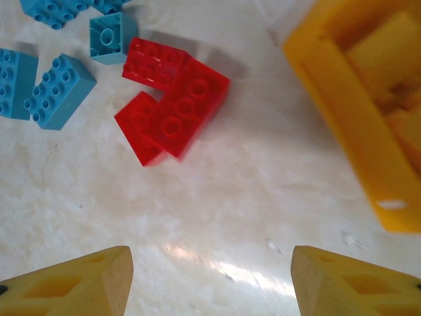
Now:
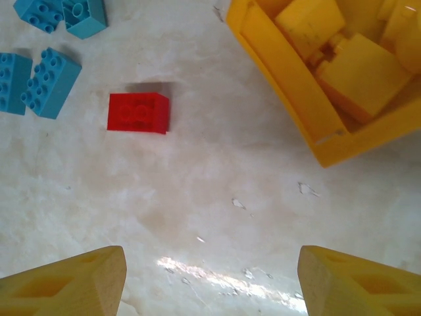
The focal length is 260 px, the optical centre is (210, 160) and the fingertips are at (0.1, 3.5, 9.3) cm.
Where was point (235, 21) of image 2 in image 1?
[296, 51]
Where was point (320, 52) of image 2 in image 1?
[389, 91]
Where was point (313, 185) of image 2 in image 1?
[360, 237]
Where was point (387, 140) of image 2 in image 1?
out of view
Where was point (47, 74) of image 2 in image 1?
[57, 87]
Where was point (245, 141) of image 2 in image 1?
[285, 180]
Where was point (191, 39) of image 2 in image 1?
[229, 56]
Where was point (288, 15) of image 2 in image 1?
[364, 51]
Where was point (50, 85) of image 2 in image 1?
[59, 98]
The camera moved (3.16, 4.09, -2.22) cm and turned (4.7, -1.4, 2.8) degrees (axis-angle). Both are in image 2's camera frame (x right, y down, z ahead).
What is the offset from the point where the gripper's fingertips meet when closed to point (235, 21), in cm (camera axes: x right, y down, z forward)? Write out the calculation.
Match in image 1: (296, 51)
Lens distortion: small
Without the rotation = (296, 51) rotated by (-4.7, 1.4, -2.8) degrees = (296, 70)
Shift in x = 296 − 235 = 61 px
Pixels from centre = 296 − 210 = 86 px
Depth = (focal length × move right − pixels from centre × move ahead) ÷ shift = (260 × 3.16 − 86 × (-2.22)) ÷ 61 = (821.6 − (-190.92)) ÷ 61 = 1012.52 ÷ 61 = 16.6 cm
Right of the camera = (x − centre x) × depth ÷ focal length = (235 − 210) × 16.6 ÷ 260 = 1.6 cm
Down from the camera = (y − centre y) × depth ÷ focal length = (21 − 160) × 16.6 ÷ 260 = -8.9 cm
Offset = (right, down, depth) − fingertips = (1.6, -8.9, 16.6) − (0.1, 3.5, 9.3) = (1.5, -12.4, 7.3) cm
If I closed now, would that point be between the fingertips? no
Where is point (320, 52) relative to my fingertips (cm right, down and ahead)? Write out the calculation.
Match in image 1: (389, 91)
Lens distortion: small
Without the rotation = (389, 91) rotated by (-4.7, 1.4, -2.8) degrees = (392, 104)
Shift in x = 392 − 320 = 72 px
Pixels from centre = 392 − 210 = 182 px
Depth = (focal length × move right − pixels from centre × move ahead) ÷ shift = (260 × 3.16 − 182 × (-2.22)) ÷ 72 = (821.6 − (-404.04)) ÷ 72 = 1225.64 ÷ 72 = 17.0 cm
Right of the camera = (x − centre x) × depth ÷ focal length = (320 − 210) × 17.0 ÷ 260 = 7.2 cm
Down from the camera = (y − centre y) × depth ÷ focal length = (52 − 160) × 17.0 ÷ 260 = -7.1 cm
Offset = (right, down, depth) − fingertips = (7.2, -7.1, 17.0) − (0.1, 3.5, 9.3) = (7.1, -10.6, 7.7) cm
If I closed now, would that point be between the fingertips? no
